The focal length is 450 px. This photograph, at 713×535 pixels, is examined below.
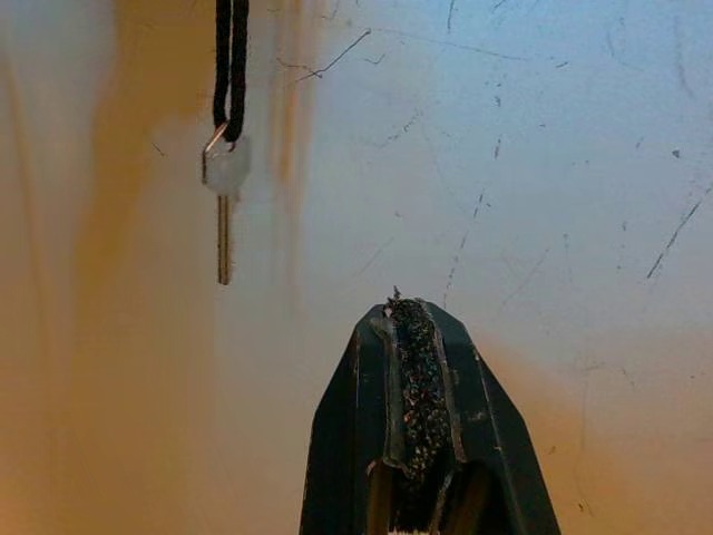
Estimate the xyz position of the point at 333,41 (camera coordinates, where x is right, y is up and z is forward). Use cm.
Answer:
(-0.6, 5.9, 12.0)

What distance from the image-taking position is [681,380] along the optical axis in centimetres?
10.5

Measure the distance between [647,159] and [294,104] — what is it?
90 mm

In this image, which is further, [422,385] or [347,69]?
[347,69]

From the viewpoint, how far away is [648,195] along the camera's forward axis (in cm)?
10.1

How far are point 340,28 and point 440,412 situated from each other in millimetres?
99

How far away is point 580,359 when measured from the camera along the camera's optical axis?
0.370 feet

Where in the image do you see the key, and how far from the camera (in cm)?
[225, 191], 14.1 cm

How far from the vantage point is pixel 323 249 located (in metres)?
0.14

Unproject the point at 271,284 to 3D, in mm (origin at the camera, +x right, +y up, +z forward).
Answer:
(-28, -7, 148)

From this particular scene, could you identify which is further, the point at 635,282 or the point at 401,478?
the point at 635,282

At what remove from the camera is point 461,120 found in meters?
0.11

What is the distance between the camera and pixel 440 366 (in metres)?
0.08

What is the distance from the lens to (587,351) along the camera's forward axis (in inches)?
4.40

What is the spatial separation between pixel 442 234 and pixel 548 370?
4.4 centimetres

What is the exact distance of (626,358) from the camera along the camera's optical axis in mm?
109

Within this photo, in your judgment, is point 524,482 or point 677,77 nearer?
point 524,482
